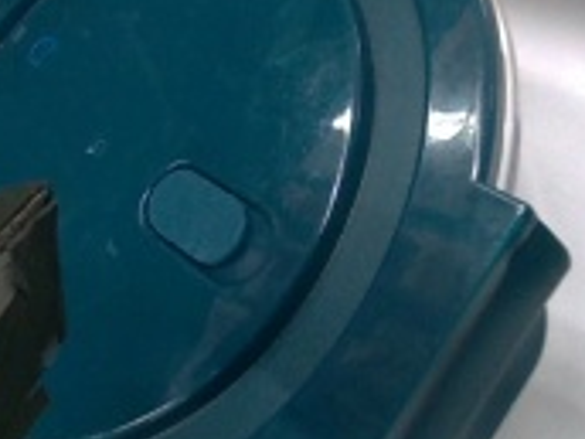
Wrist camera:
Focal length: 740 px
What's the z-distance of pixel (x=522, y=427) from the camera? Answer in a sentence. Looking through the camera, pixel (x=522, y=427) is about 6.0 inches away.
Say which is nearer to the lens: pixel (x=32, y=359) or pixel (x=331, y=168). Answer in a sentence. In the comparison between pixel (x=32, y=359) and pixel (x=331, y=168), the closer to the camera is pixel (x=32, y=359).
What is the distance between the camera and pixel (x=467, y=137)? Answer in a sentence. Measured from the camera, pixel (x=467, y=137) is 3.9 inches away.
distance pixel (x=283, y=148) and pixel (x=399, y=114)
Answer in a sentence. Going straight from pixel (x=283, y=148) to pixel (x=399, y=114) covers 0.8 inches.
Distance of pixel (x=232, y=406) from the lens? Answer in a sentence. Seen from the camera, pixel (x=232, y=406) lies at a depth of 4.1 inches.
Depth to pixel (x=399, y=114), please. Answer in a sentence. From where the picture was taken, pixel (x=399, y=114) is about 4.2 inches away.
